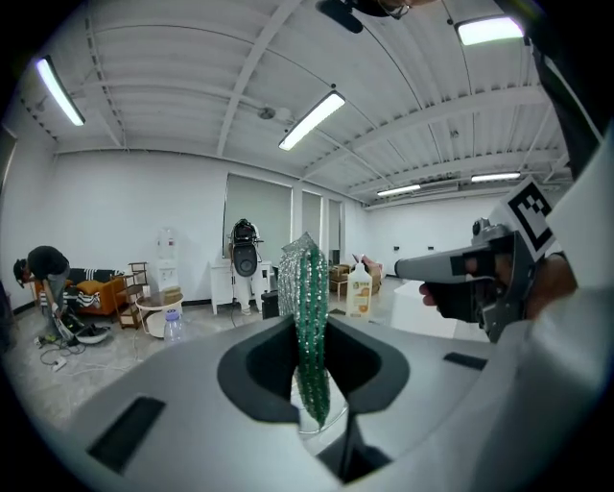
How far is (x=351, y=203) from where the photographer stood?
451.1cm

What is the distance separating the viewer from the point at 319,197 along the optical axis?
155.14 inches

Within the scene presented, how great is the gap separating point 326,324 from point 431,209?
16.683 feet

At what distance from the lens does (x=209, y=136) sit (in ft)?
5.781

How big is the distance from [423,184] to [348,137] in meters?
2.625

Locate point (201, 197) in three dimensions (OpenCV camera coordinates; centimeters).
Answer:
(-185.3, -85.4, 214.2)

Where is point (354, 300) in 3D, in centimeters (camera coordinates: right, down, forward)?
(19.1, 22.1, 55.5)

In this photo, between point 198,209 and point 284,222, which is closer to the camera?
point 198,209

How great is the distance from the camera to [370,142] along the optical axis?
73.22 inches

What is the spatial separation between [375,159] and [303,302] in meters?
3.341

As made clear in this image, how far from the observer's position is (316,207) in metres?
3.871

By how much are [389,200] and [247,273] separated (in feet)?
15.077

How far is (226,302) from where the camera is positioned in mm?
2007

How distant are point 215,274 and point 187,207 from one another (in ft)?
4.147

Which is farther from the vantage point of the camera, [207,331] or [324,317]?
[207,331]

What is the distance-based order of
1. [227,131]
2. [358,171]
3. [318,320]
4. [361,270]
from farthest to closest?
[358,171], [227,131], [361,270], [318,320]

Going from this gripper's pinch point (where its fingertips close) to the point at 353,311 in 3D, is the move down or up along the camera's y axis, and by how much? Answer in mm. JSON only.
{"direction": "down", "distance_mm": 218}

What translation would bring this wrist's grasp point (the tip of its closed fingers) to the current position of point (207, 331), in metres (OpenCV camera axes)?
(-1.254, 1.007, 1.333)

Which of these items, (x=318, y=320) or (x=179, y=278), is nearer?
(x=318, y=320)

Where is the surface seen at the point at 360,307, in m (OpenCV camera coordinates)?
(0.215, 0.250, 0.549)

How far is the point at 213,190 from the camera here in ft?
7.436

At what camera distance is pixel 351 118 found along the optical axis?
1.582m

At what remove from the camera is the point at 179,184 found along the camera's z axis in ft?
6.144

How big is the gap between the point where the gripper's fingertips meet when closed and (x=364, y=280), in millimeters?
500

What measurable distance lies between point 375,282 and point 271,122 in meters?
3.575

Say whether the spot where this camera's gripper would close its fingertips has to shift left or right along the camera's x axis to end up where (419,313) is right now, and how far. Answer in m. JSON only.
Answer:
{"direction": "right", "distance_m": 1.233}

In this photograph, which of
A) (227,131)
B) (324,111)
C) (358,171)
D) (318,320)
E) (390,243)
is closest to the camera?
(318,320)
